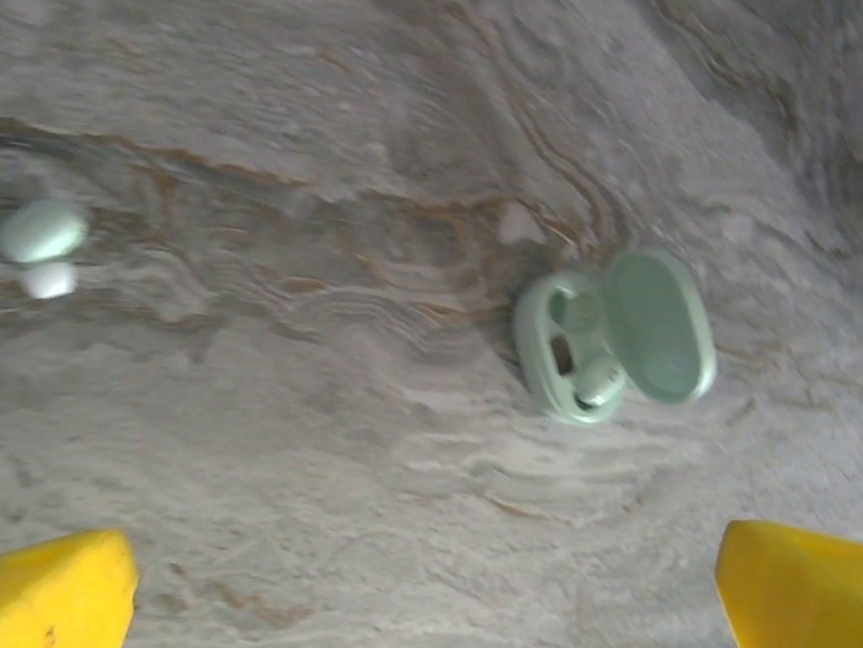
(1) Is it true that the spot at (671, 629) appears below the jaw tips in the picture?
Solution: Yes
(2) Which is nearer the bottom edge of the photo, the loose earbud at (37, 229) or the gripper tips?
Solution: The gripper tips
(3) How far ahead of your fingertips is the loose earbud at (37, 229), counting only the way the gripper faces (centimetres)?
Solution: 8.5 centimetres
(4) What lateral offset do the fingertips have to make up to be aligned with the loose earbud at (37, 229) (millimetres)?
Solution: Left 105 millimetres
